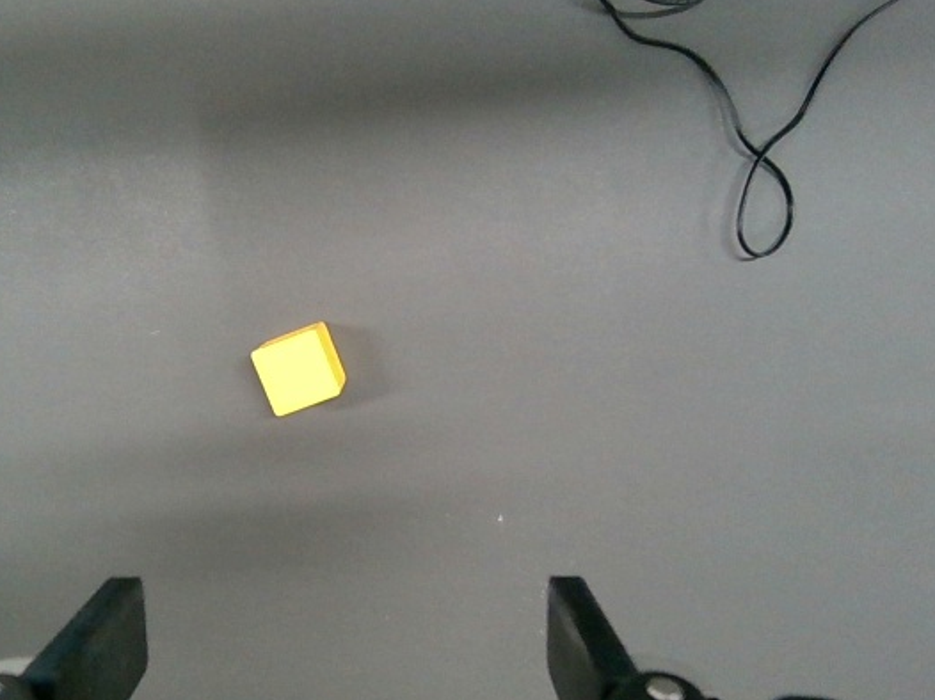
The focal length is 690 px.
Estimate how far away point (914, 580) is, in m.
0.541
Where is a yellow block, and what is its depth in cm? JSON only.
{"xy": [299, 372], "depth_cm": 48.9}
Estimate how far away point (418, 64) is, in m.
0.498
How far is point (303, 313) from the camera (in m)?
0.532
